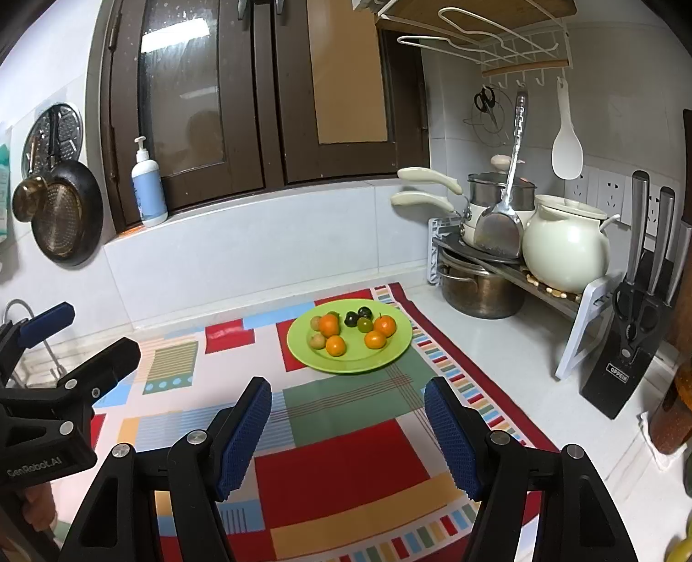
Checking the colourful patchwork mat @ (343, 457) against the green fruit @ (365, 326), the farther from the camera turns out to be the green fruit.
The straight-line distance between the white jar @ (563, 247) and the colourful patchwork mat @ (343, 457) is 401 millimeters.
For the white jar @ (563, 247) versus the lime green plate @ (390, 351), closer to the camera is the white jar.
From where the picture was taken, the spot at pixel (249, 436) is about 86 millimeters away.
